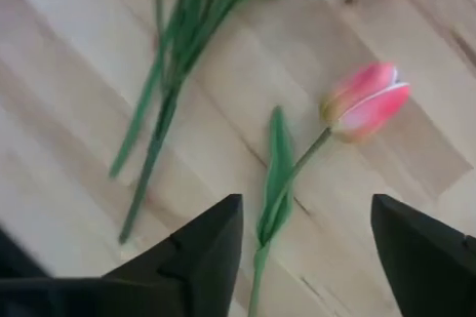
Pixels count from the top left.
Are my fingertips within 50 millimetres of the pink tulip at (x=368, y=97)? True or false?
false
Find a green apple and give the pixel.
not visible
